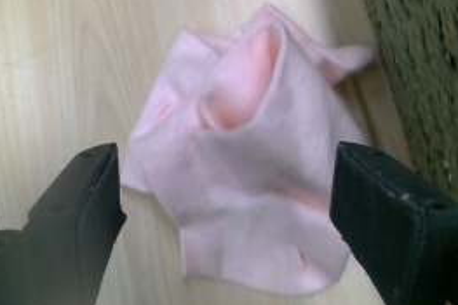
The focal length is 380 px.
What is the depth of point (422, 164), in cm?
16.5
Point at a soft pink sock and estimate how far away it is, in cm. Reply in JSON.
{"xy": [194, 145], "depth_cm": 16.5}
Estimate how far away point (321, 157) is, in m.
0.154
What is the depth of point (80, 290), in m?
0.070
